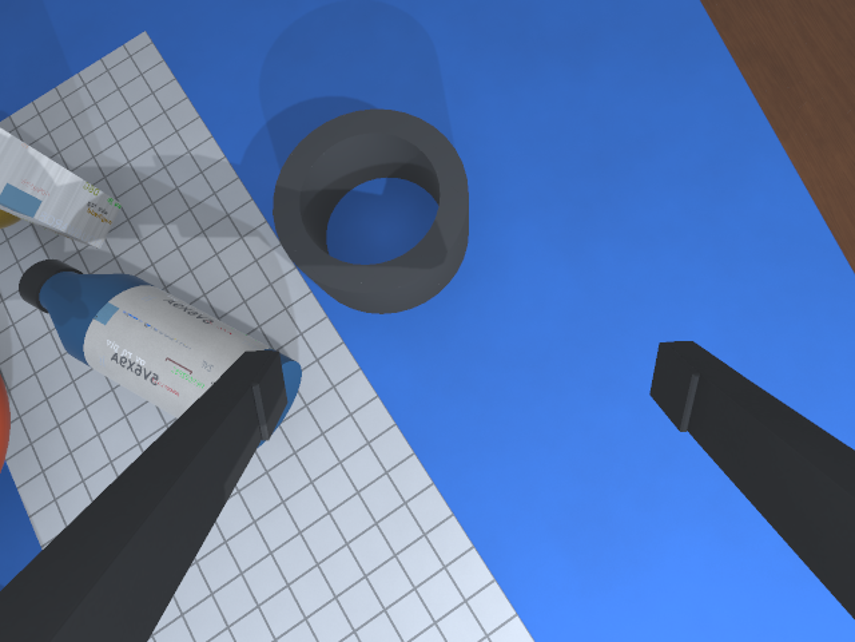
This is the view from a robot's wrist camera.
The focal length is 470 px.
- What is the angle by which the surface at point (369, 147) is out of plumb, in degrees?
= 0
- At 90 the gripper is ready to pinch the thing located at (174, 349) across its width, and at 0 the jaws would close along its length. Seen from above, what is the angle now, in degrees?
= 28
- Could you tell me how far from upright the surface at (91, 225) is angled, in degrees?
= 0
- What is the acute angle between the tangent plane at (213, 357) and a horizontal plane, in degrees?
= 25
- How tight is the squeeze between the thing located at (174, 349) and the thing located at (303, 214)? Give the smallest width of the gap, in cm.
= 4
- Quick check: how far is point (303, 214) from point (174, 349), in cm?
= 10
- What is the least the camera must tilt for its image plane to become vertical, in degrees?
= 77
